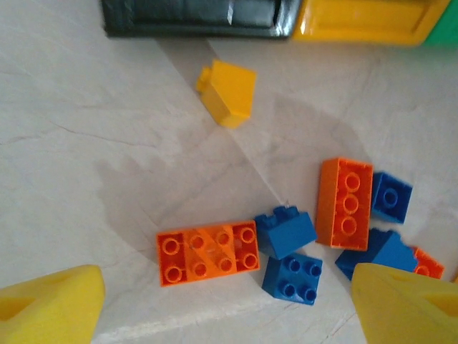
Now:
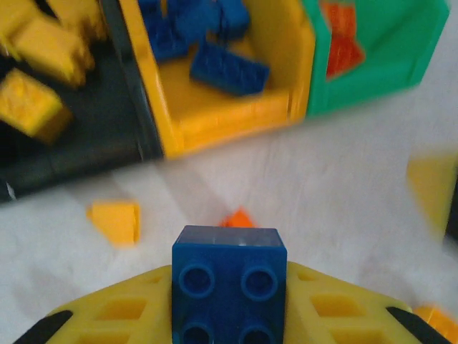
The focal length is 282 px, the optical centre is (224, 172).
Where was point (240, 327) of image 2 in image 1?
moved
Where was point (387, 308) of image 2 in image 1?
on the gripper
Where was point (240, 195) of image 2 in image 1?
[337, 108]
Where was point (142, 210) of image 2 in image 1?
hidden
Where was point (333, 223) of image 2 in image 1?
[415, 161]
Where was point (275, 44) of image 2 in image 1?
out of view
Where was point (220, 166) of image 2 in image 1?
[323, 74]
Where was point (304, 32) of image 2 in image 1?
out of view
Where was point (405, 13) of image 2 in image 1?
out of view
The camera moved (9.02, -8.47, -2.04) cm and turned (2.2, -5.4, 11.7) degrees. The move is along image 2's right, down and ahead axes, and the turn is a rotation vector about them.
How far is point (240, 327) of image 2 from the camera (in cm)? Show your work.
Same point in image 1: it moved, so can't triangulate
Estimated depth ≈ 7.5 cm
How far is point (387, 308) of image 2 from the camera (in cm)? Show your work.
Same point in image 1: it moves with the camera, so can't triangulate
Estimated depth ≈ 6.2 cm
